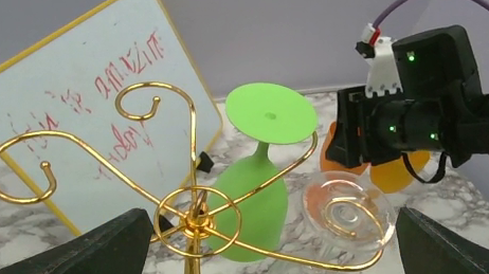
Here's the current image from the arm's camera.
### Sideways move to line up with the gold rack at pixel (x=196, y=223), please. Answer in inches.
2.2 left

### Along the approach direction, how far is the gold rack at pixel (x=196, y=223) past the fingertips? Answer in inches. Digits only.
2.5

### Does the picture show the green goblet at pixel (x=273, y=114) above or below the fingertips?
above

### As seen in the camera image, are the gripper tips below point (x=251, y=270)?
no

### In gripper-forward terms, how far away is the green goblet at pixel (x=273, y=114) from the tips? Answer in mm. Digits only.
166

